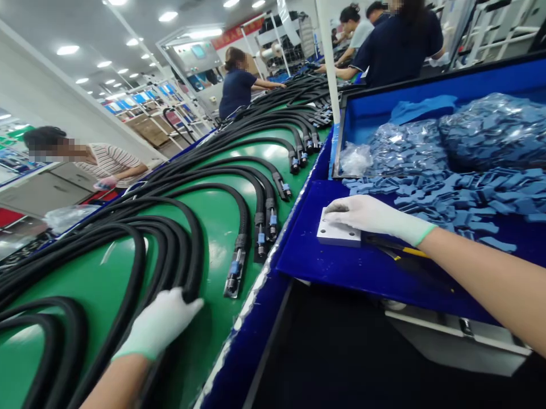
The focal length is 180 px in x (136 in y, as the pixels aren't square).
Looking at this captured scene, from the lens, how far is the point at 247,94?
2124mm

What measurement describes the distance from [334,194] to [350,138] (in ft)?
1.08

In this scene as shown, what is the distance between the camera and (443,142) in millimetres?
491

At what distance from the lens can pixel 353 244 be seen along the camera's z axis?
37.6 cm

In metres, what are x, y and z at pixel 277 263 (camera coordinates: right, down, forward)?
(0.011, 0.185, 0.423)

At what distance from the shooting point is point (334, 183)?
0.58m

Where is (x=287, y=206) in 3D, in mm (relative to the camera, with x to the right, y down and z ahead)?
(54, 7, 635)

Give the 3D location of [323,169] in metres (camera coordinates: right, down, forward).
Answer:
(0.206, -0.188, 0.714)

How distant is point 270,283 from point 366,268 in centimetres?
21.6

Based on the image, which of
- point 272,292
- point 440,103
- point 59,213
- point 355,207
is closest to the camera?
point 355,207

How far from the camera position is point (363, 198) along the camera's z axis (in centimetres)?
31.5

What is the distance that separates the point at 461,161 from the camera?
48.9 cm

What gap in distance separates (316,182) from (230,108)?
2221 millimetres

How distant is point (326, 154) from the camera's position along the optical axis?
777 mm

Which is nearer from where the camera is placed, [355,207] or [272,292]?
[355,207]

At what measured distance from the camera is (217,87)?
2413mm

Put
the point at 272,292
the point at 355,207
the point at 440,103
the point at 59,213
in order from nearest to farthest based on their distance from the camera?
the point at 355,207 → the point at 272,292 → the point at 440,103 → the point at 59,213

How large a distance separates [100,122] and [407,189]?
9.397 feet

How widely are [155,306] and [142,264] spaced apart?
0.34m

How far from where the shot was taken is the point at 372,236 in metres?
0.38

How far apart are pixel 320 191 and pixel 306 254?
0.27m
